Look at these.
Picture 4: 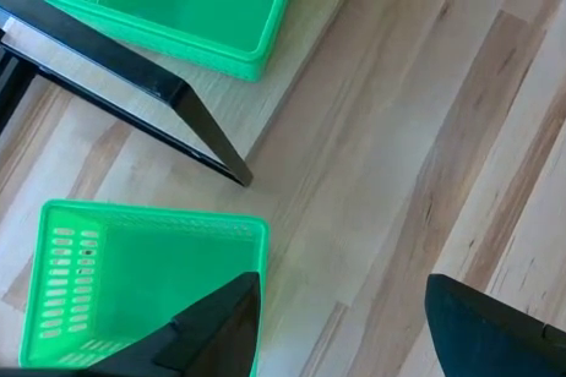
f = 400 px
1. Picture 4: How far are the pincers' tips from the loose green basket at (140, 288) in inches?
9.9 inches
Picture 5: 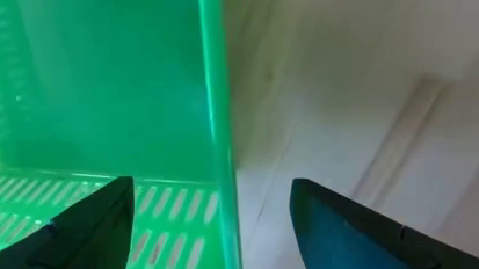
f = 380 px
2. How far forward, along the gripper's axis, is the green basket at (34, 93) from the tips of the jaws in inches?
2.8 inches
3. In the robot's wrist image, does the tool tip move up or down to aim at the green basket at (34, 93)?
Up
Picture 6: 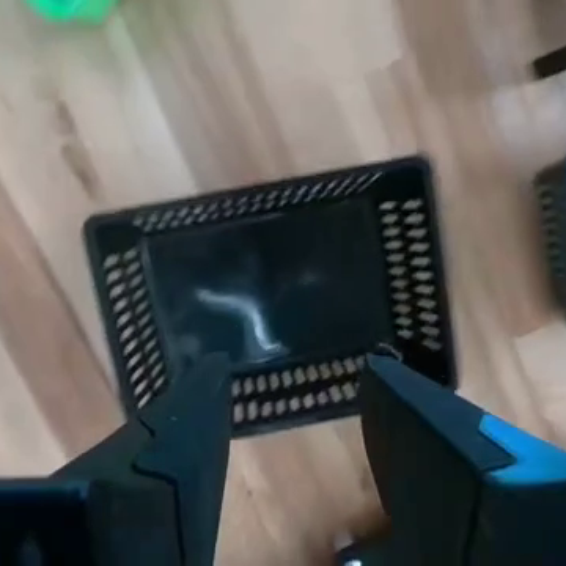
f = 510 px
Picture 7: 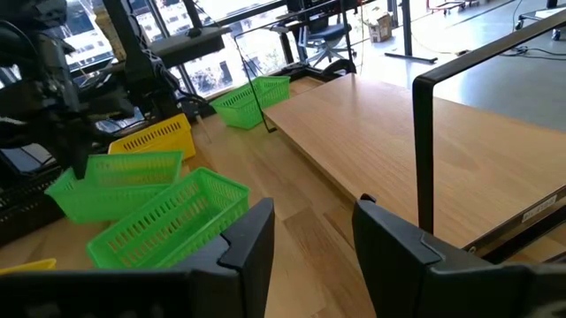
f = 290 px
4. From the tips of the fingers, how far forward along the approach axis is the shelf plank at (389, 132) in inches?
9.5 inches
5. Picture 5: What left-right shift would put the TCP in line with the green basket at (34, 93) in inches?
Left 3.2 inches
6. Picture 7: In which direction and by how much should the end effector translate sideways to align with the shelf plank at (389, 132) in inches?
Right 4.4 inches
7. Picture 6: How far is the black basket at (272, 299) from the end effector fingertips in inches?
6.8 inches
